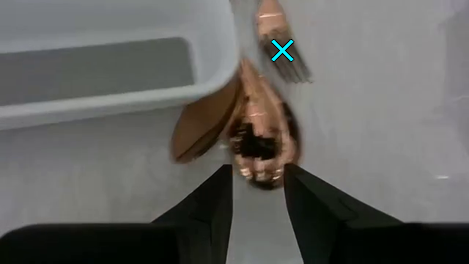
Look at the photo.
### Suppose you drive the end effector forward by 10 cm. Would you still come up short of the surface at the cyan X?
Nope

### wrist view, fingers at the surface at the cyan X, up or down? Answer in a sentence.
In the camera picture, the vertical way to aim at the surface at the cyan X is up.

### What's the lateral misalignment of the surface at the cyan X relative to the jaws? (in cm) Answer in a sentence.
To line the gripper up with the surface at the cyan X, it needs to move 2.0 cm right.

